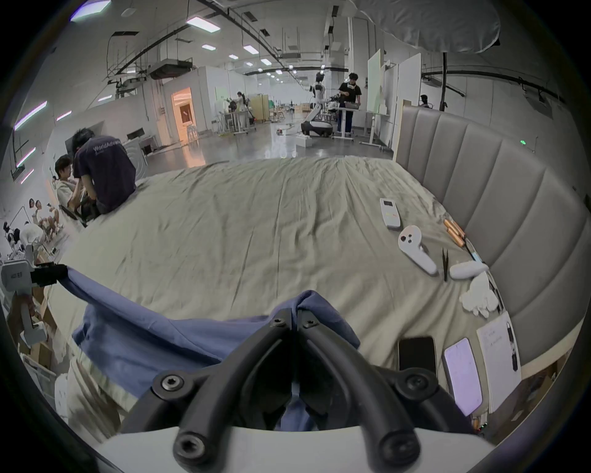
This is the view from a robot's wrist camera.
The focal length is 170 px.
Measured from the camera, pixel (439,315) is 9.6 inches away.
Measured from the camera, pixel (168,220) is 20.0 inches away.
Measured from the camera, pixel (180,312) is 10.9 inches away.
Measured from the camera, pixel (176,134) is 207.3 inches away.
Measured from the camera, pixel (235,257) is 15.0 inches away.
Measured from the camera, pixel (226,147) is 138.4 inches away.
